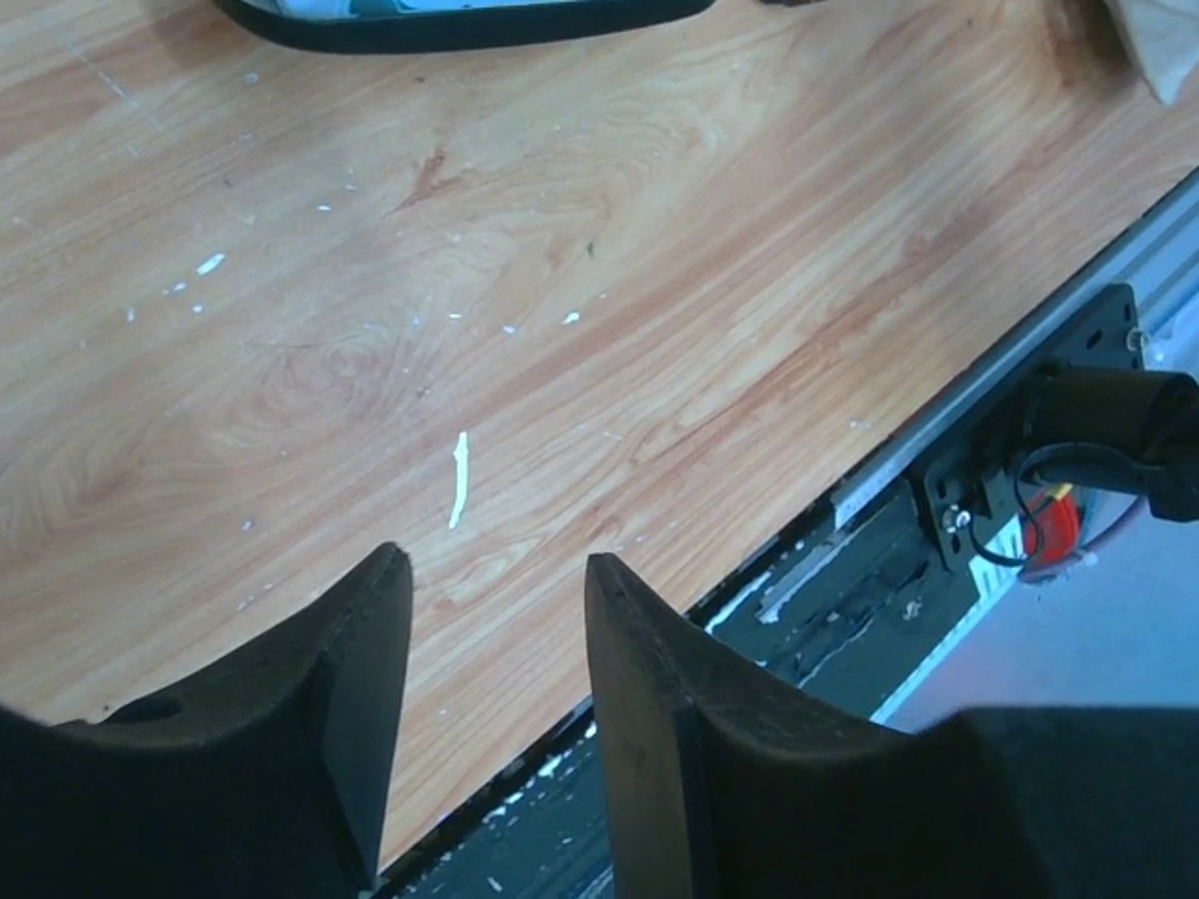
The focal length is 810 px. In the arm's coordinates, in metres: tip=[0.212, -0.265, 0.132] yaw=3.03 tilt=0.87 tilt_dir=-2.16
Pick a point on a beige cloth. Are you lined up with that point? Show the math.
Beige cloth: at (1158, 51)
Spot straight below the gripper: (313, 468)
Offset right in the picture: about 0.393 m
Offset up in the picture: about 0.185 m
Picture right, in the arm's axes = (cos(yaw), sin(yaw)) = (cos(3.03), sin(3.03)) = (-0.994, 0.111)
Picture up, in the arm's axes = (-sin(yaw), cos(yaw)) = (-0.111, -0.994)
Move = offset right * picture right + offset up * picture up = 0.393 * (-0.994, 0.111) + 0.185 * (-0.111, -0.994) = (-0.411, -0.140) m
Target = tip + move = (0.212, -0.265) + (-0.411, -0.140) = (-0.199, -0.405) m
Length of the move = sqrt((-0.411)^2 + (-0.140)^2) = 0.434 m
Lined up (within 0.02 m)? 0.434 >= 0.02, so no
